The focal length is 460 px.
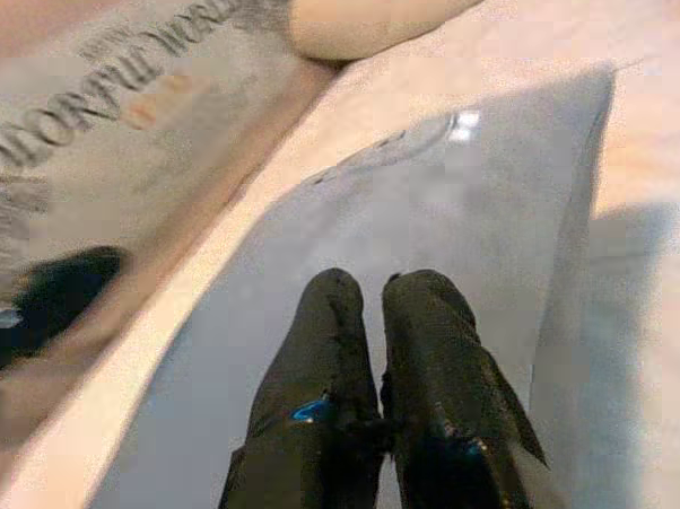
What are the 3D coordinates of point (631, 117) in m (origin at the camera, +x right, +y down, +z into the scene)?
(0.243, -0.114, 0.381)

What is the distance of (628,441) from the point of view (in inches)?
8.70

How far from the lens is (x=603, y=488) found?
213mm

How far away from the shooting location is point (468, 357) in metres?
0.07

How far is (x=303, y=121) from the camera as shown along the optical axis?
97.1cm

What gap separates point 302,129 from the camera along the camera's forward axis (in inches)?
36.48

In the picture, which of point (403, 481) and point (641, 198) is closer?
point (403, 481)

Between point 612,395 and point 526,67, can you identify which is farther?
point 526,67

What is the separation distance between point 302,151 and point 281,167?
0.150ft

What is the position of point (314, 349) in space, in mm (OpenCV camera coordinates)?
(-4, 15, 70)

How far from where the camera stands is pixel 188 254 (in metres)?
0.73

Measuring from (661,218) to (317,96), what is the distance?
86.8 cm

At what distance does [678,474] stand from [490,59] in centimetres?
61.3

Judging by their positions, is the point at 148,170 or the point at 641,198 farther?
the point at 148,170

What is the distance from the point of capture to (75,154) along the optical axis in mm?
674

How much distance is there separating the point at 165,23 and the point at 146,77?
0.436ft

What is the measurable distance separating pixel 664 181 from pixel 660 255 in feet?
0.24

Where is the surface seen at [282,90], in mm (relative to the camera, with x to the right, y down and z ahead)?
(-126, -360, 1006)

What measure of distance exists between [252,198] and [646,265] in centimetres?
59.5

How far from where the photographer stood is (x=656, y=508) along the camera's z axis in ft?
0.65

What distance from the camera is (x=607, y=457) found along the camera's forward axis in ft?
0.72

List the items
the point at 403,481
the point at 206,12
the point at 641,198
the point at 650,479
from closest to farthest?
the point at 403,481, the point at 650,479, the point at 641,198, the point at 206,12

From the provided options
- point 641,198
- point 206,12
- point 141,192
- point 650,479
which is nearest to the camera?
point 650,479
